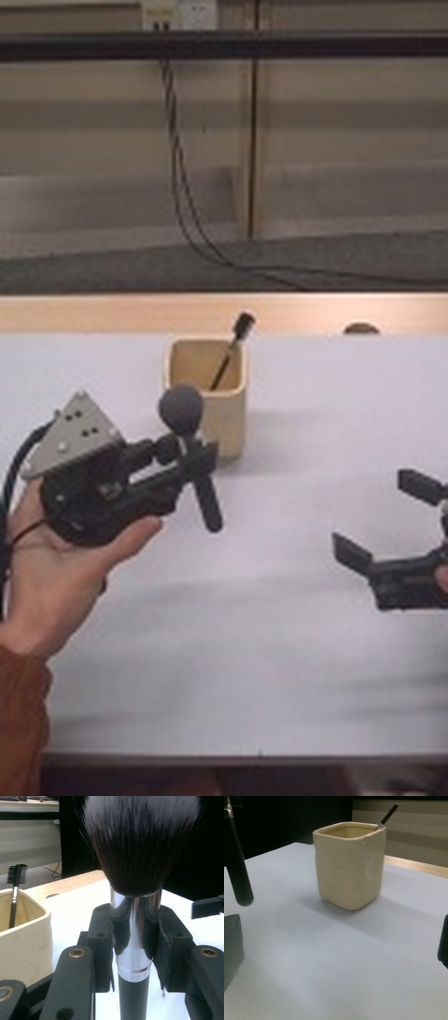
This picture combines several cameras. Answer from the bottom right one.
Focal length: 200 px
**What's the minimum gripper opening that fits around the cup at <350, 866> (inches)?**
3.8 inches

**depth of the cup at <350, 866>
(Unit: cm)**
25.6 centimeters

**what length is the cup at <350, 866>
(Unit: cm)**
13.7 centimeters

